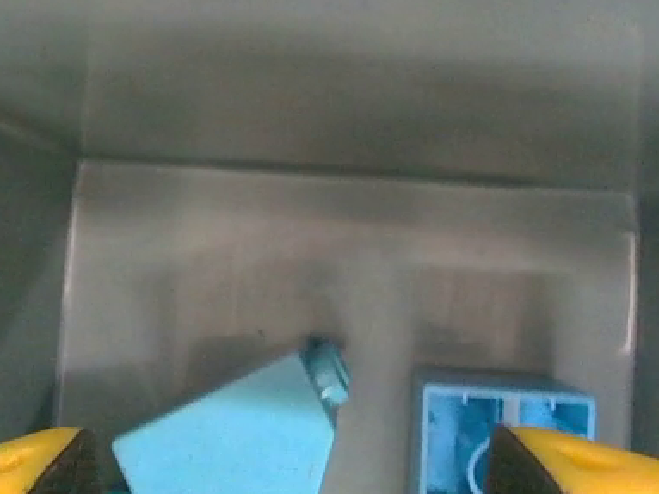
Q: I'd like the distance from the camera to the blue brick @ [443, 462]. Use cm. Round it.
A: Maybe 13 cm.
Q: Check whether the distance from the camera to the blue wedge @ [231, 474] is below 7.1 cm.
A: no
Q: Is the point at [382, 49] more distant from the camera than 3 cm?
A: yes
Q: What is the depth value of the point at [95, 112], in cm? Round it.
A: Its depth is about 11 cm.
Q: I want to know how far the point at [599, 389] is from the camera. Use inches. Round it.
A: I'd estimate 6 in.
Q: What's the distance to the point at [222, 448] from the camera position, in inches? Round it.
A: That's 5 in.
